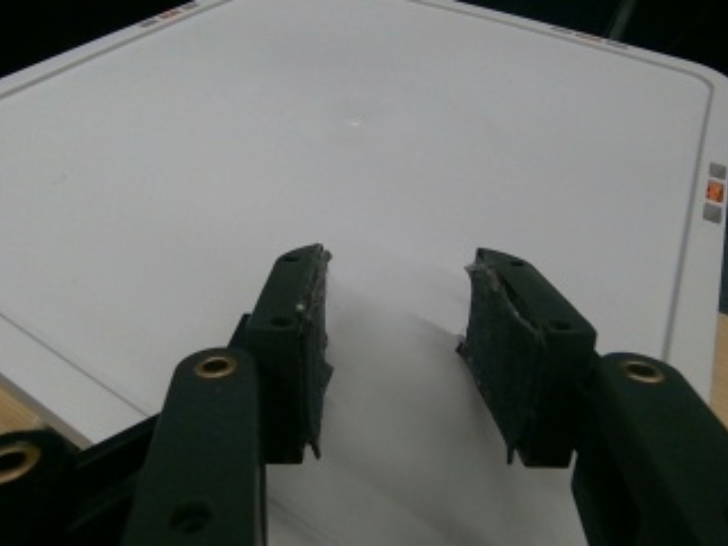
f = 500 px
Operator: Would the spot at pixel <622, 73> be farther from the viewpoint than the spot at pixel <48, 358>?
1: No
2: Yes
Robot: 2
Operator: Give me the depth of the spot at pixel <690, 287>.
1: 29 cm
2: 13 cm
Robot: 2
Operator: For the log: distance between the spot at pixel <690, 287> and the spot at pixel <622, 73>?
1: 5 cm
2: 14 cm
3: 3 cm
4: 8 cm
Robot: 2
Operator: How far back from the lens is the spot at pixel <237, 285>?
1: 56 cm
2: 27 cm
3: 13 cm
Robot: 3
